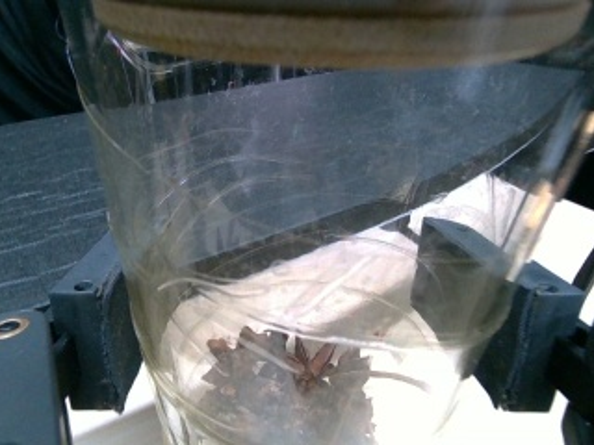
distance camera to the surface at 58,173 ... 0.184 m
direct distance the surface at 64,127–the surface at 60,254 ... 0.150 m
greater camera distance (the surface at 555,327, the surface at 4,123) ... the surface at 4,123
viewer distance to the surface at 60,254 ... 0.129 m
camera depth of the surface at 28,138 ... 0.225 m
